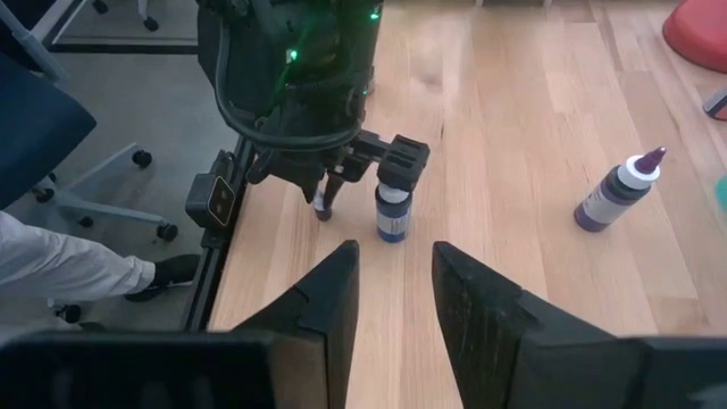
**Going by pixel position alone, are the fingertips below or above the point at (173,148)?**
Below.

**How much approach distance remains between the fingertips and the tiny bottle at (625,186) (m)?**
0.217m.

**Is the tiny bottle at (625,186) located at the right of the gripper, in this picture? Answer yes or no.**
Yes.

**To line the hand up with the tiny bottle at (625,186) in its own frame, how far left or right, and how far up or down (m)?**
0.225m right; 0.045m down.

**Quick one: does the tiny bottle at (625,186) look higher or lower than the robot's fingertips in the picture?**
Higher.

